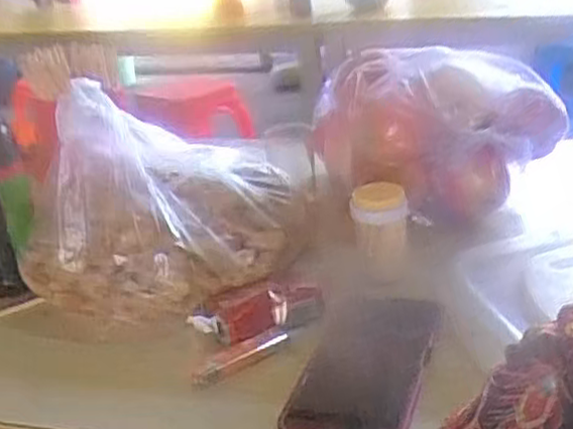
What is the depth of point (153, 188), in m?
0.551
